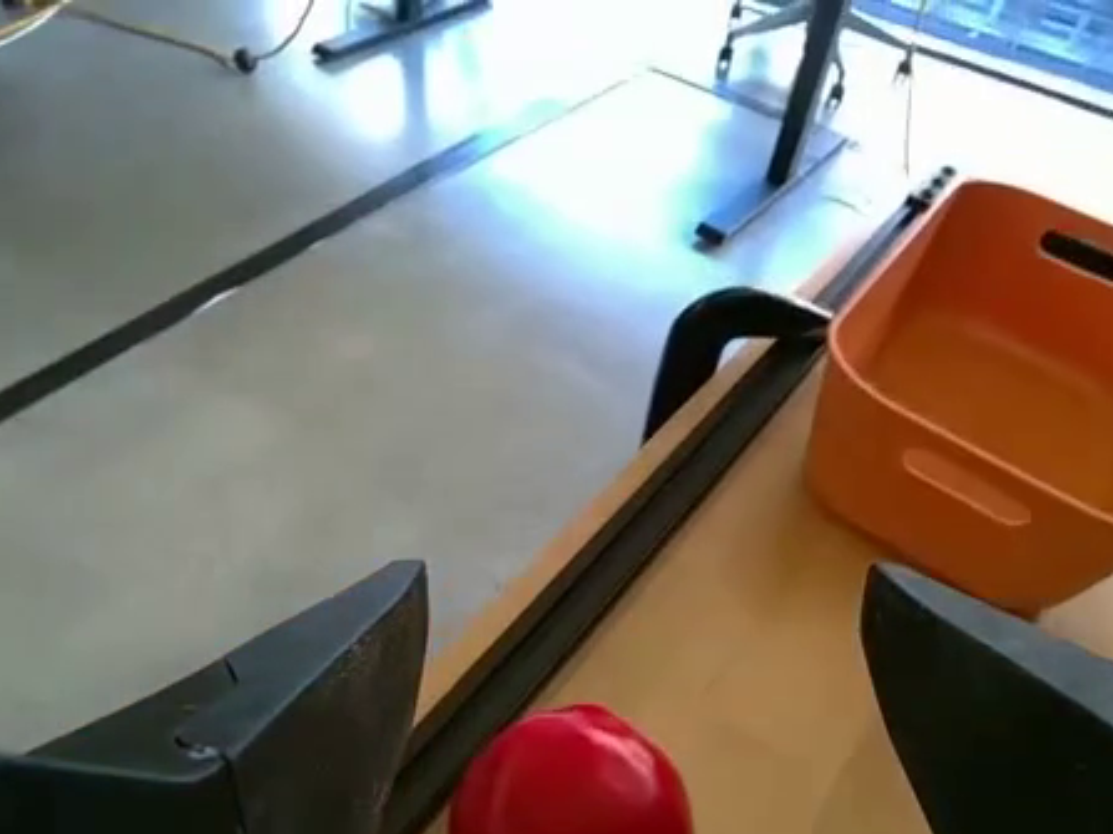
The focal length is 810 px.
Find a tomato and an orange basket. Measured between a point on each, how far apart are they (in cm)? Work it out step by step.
Tomato: pixel (568, 805), depth ≈ 21.1 cm
Orange basket: pixel (1029, 337), depth ≈ 42.9 cm
Difference across the image ≈ 28.9 cm
Depth difference = 42.9 − 21.1 = 21.8 cm
Straight-line distance = √(difference across the image² + depth difference²) = √(28.9² + 21.8²) = 36.2 cm
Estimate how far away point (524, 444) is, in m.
1.495
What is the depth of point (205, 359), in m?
1.558
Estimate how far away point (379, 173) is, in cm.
207.8
